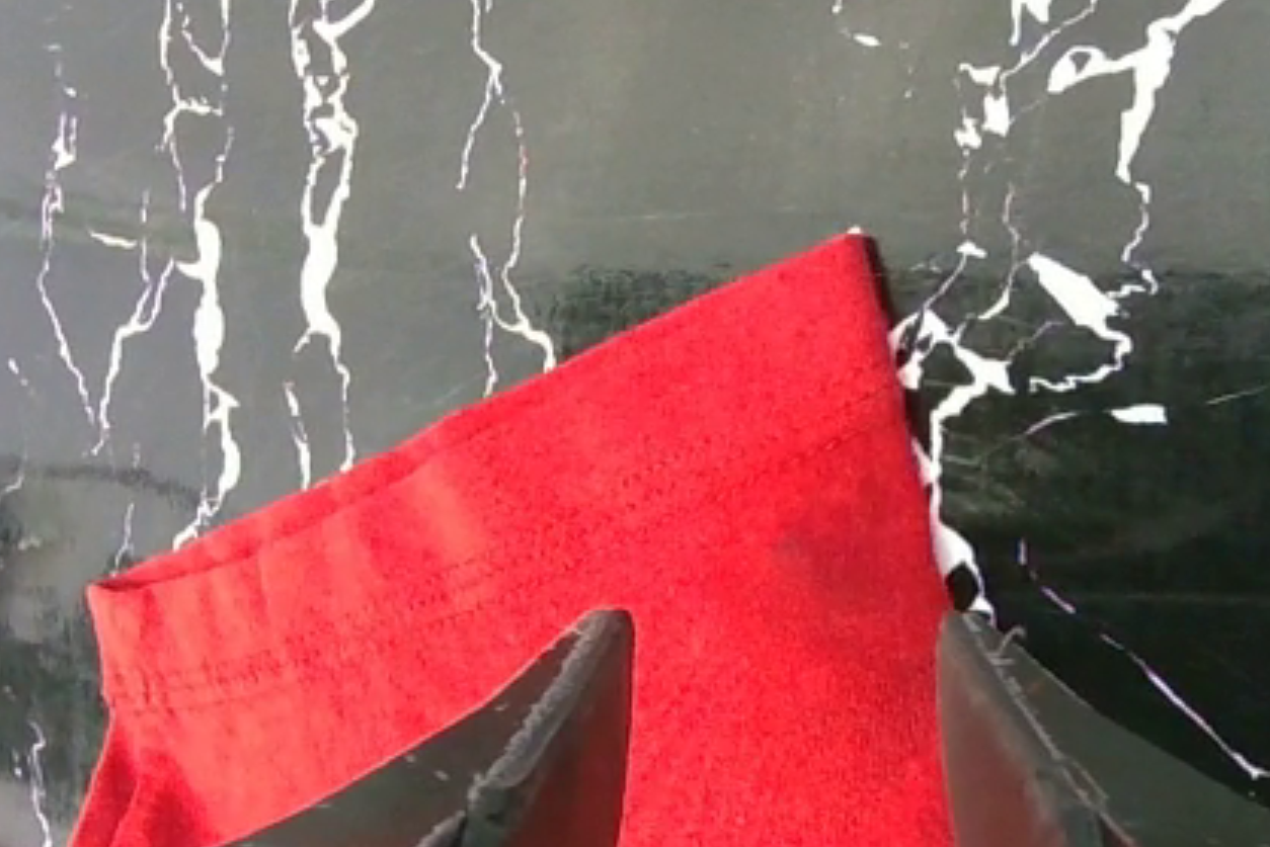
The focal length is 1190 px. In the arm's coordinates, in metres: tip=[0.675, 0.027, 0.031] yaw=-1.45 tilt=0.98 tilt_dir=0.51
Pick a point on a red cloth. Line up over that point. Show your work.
Red cloth: at (706, 478)
Spot straight below the gripper: (832, 620)
Gap right in the picture: about -0.020 m
Gap up in the picture: about 0.020 m
Picture right, in the arm's axes = (cos(yaw), sin(yaw)) = (cos(-1.45), sin(-1.45)) = (0.121, -0.993)
Picture up, in the arm's axes = (-sin(yaw), cos(yaw)) = (0.993, 0.121)
Move = gap right * picture right + gap up * picture up = -0.020 * (0.121, -0.993) + 0.020 * (0.993, 0.121) = (0.017, 0.022) m
Target = tip + move = (0.675, 0.027) + (0.017, 0.022) = (0.692, 0.049) m
Length of the move = sqrt(0.017^2 + 0.022^2) = 0.028 m
Lined up already (within 0.02 m)? 0.028 >= 0.02, so no
